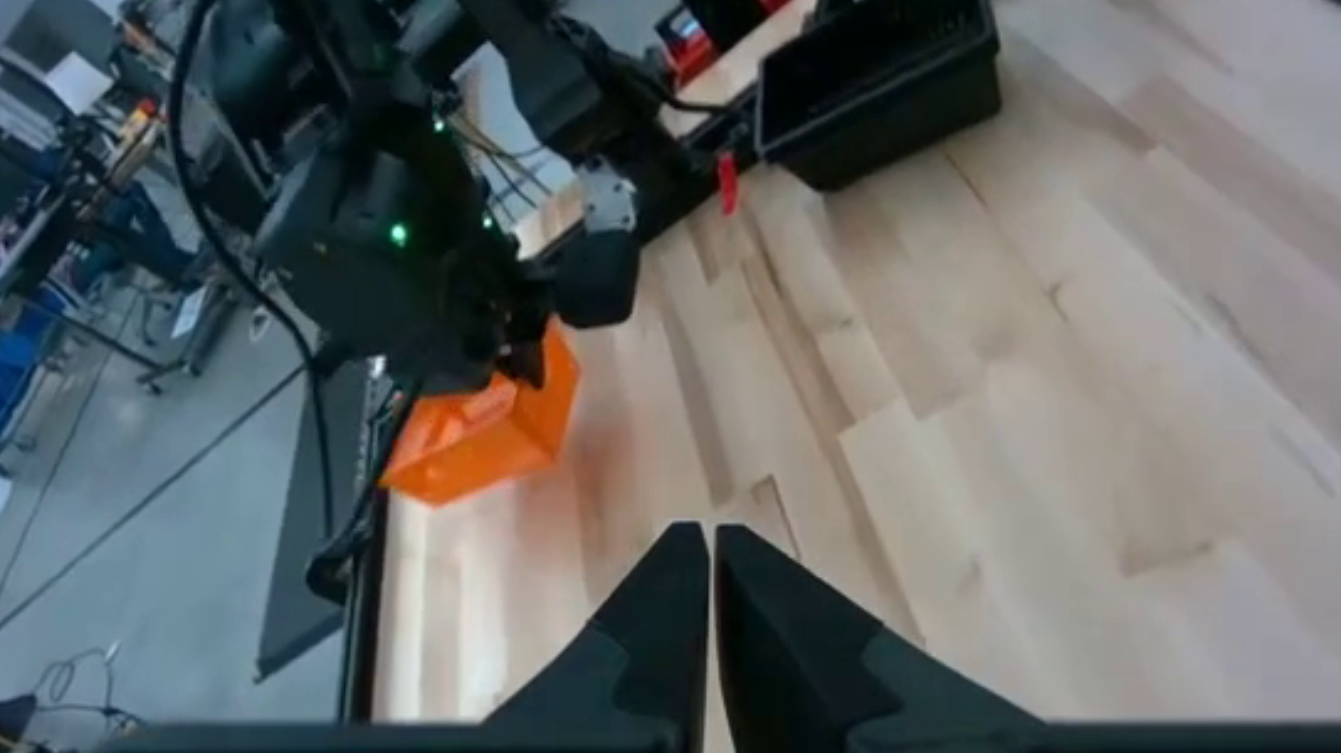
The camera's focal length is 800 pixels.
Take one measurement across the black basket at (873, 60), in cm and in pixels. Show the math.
True size ~ 15.6 cm
Edge pixels: (759, 134), (992, 20)
Apparent size = sqrt((992 - 759)**2 + (134 - 20)**2) = 259 px
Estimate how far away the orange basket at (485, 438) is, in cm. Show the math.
True size ~ 16.1 cm
Edge pixels: (391, 488), (576, 379)
Apparent size = sqrt((576 - 391)**2 + (488 - 379)**2) = 215 px
Depth = focal length * true size / apparent size = 800 * 16.1 / 215 = 59.9 cm
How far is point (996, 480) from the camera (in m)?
0.388
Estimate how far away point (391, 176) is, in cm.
35.1
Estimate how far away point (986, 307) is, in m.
0.439
